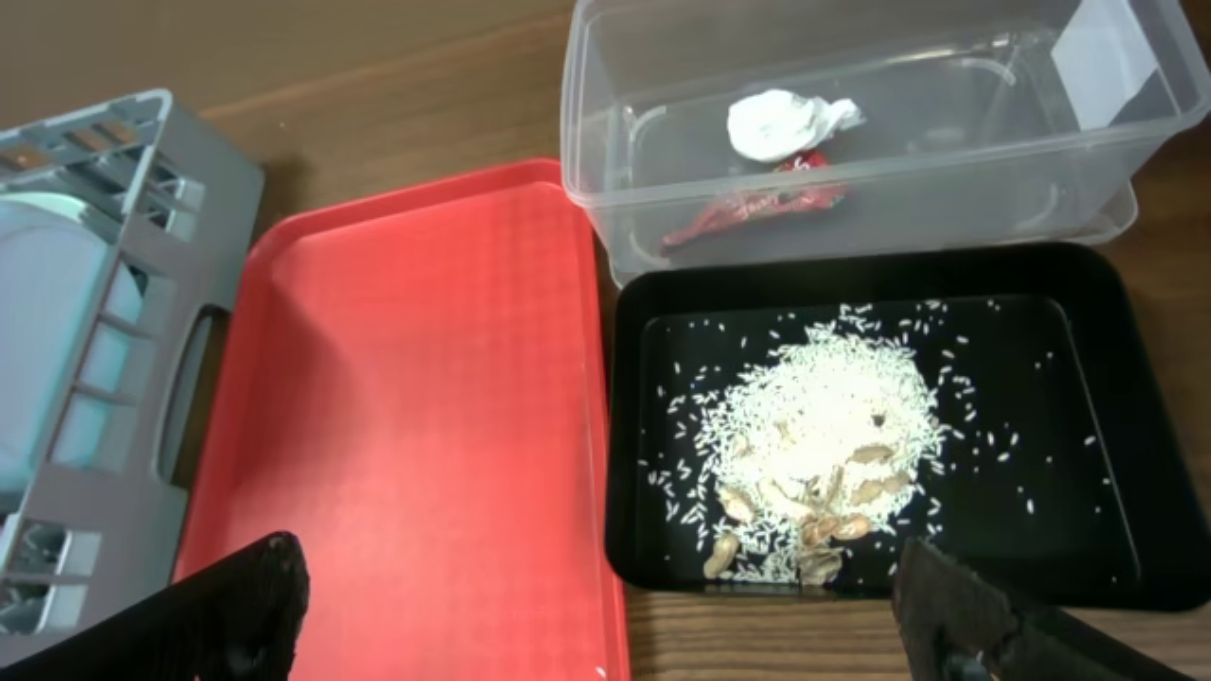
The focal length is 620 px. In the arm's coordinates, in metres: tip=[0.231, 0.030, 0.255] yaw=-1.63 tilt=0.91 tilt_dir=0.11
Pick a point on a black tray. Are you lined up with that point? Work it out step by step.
Black tray: at (1107, 549)
Spot straight below the gripper: (707, 620)
Error right in the image ≈ 0.197 m
Error up in the image ≈ 0.031 m
Image right, in the arm's axes = (cos(yaw), sin(yaw)) = (cos(-1.63), sin(-1.63)) = (-0.059, -0.998)
Image up, in the arm's axes = (-sin(yaw), cos(yaw)) = (0.998, -0.059)
Move = error right * image right + error up * image up = 0.197 * (-0.059, -0.998) + 0.031 * (0.998, -0.059) = (0.019, -0.198) m
Goal = tip + move = (0.231, 0.030) + (0.019, -0.198) = (0.250, -0.168) m
Distance to move = sqrt(0.019^2 + (-0.198)^2) = 0.199 m
Lined up (within 0.02 m)? 0.199 >= 0.02, so no
